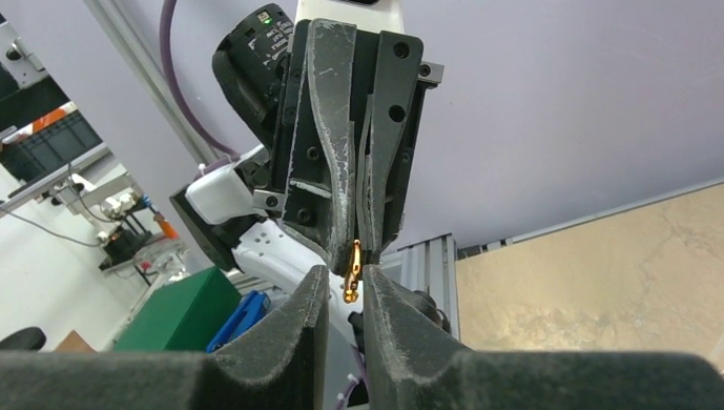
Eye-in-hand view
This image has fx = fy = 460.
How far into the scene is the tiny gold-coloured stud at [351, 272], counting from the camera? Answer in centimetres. Approximately 15.6 centimetres
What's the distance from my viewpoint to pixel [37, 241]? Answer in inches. Approximately 94.9 inches
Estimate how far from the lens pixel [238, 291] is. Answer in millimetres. Approximately 863 millimetres
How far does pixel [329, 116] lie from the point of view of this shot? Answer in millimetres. Approximately 193 millimetres
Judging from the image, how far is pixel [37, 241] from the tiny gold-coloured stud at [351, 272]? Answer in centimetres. Approximately 286.9 centimetres
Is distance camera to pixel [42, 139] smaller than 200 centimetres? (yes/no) No
